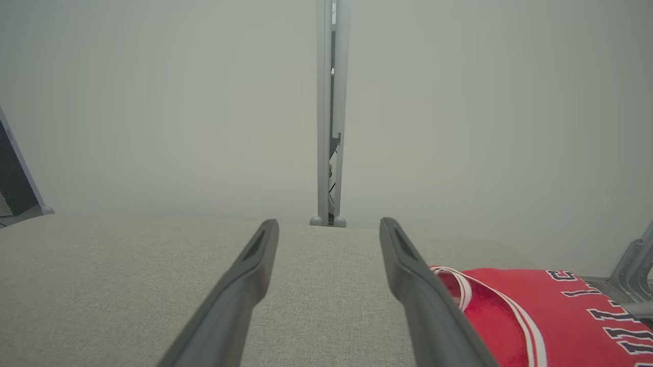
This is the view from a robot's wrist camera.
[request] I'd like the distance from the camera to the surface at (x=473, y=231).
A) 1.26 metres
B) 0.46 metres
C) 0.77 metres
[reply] C
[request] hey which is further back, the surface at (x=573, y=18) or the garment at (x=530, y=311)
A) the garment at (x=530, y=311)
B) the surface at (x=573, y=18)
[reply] B
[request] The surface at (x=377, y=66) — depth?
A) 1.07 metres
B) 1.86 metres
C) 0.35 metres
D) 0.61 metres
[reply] D
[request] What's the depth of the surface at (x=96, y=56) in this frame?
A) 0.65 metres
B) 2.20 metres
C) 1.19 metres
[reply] A
